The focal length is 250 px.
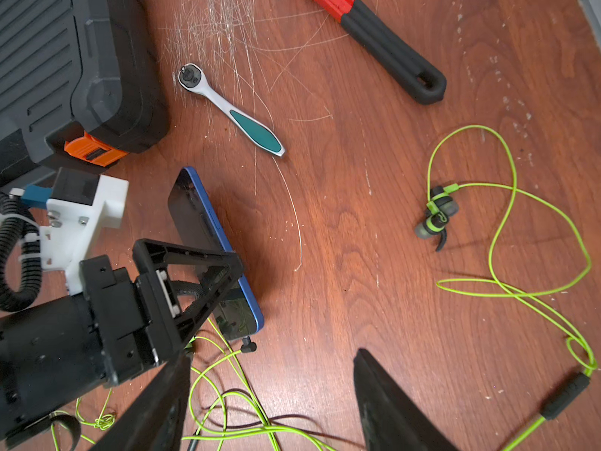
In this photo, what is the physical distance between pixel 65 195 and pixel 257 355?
197mm

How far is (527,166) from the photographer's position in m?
0.208

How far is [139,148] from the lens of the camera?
10.10 inches

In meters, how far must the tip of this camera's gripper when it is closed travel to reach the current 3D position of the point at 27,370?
0.123

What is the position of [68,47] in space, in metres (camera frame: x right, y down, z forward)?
(-0.215, -0.154, 0.209)

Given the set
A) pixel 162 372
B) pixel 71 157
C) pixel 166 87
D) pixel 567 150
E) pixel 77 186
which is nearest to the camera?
pixel 162 372

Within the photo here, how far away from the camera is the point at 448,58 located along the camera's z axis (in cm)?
21.9

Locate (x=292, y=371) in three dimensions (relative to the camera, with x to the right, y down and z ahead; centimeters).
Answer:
(-0.9, 12.4, 23.4)

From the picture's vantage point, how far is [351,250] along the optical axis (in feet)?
0.746

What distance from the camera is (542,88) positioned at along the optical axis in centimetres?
21.0

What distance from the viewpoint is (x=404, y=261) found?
0.720ft

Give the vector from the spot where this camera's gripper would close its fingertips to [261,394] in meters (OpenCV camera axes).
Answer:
(-0.027, 0.099, 0.143)

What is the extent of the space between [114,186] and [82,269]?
61 millimetres

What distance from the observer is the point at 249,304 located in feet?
0.691

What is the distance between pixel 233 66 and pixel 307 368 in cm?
28.7

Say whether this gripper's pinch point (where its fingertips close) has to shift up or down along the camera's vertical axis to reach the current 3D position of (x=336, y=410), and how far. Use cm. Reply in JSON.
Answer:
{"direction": "down", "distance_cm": 9.9}

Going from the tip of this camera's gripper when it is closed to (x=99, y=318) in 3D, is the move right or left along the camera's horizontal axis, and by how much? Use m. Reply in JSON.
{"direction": "left", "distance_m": 0.097}

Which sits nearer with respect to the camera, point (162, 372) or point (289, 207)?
point (162, 372)

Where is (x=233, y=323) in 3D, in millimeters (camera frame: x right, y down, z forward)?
(-59, 79, 215)

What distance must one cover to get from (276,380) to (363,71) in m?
0.274

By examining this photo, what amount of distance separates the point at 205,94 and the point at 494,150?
0.259 metres

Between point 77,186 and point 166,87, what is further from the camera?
point 166,87

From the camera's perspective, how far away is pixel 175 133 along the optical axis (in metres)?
0.269

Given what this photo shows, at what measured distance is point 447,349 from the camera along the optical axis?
8.34 inches

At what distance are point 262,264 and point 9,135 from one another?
29.1 cm

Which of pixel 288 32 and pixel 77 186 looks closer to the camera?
pixel 77 186

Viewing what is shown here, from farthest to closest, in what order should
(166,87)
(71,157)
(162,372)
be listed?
(166,87) → (71,157) → (162,372)
